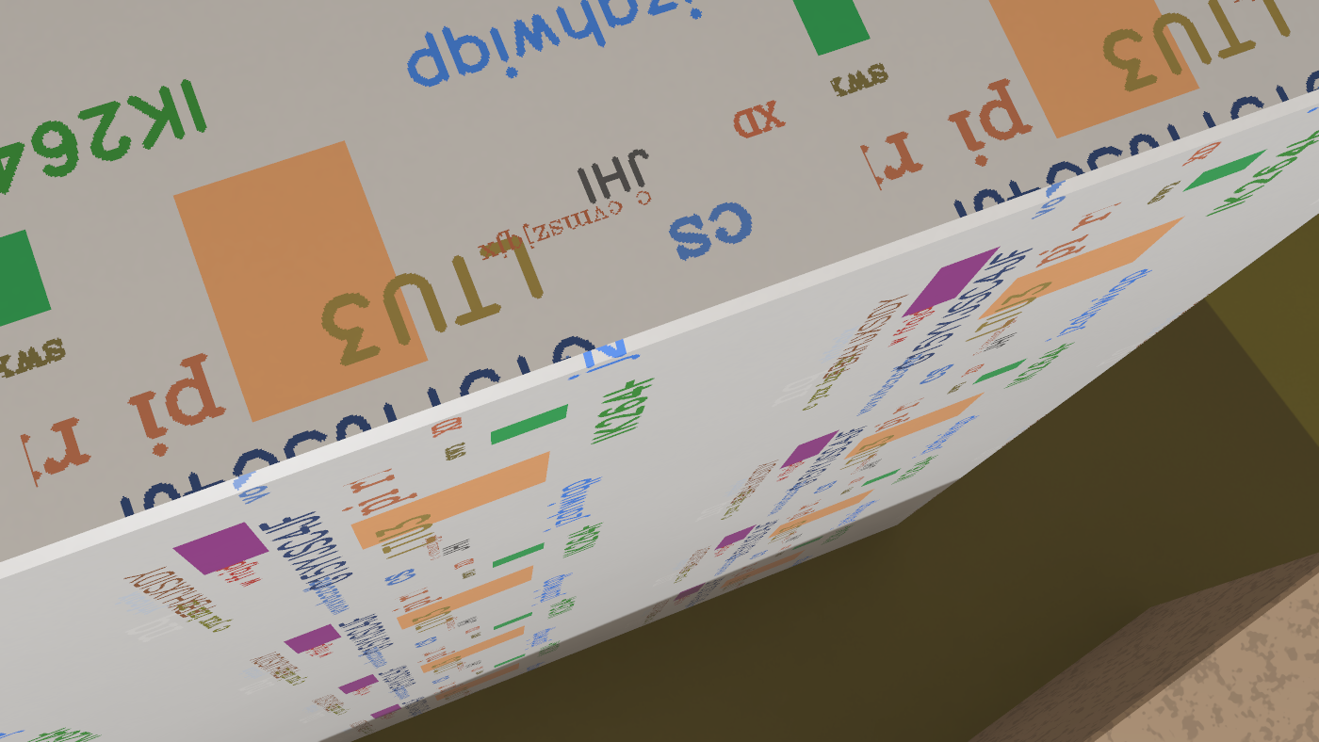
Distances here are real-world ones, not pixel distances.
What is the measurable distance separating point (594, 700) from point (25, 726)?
0.18 metres

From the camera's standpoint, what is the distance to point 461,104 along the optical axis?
0.356ft

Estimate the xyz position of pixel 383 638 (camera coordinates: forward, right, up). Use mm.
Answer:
(191, -33, -32)

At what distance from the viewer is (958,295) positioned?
131 mm

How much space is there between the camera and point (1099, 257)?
0.458 feet

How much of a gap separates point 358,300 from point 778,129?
0.03 metres

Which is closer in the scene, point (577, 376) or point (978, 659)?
point (577, 376)

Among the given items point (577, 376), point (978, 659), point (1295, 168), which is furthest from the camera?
point (978, 659)

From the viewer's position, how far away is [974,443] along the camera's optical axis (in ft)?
0.80

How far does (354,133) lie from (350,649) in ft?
0.32

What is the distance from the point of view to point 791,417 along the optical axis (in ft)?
0.51

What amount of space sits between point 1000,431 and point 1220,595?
7.8cm

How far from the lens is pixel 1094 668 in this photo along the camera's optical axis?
0.31 meters

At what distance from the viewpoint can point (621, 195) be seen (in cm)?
10.8

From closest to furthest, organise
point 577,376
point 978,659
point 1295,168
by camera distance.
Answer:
point 577,376, point 1295,168, point 978,659

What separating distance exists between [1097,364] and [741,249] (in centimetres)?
11.6

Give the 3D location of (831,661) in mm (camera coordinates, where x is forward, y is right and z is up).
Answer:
(328, 36, -60)

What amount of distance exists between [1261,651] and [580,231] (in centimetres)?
18.4

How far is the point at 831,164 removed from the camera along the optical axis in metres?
0.11

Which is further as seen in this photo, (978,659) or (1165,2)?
(978,659)

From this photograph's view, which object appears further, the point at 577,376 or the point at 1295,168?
the point at 1295,168

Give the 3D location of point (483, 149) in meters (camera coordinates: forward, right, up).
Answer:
(0.108, -0.012, 0.015)

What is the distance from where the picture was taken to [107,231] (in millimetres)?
104
